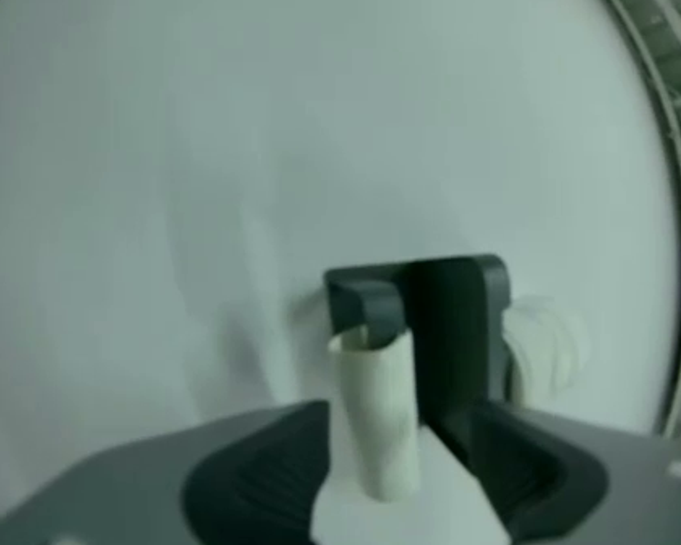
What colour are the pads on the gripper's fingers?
The pads on the gripper's fingers are black.
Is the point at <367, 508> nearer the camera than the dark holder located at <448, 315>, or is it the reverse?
The dark holder located at <448, 315>
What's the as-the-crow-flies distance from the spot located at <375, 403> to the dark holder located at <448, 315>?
8.3 centimetres
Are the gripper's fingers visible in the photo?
Yes, both gripper fingers can be seen at the bottom of the photo.
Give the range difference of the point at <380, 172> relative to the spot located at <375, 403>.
10.0 centimetres
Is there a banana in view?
No, there is no banana.
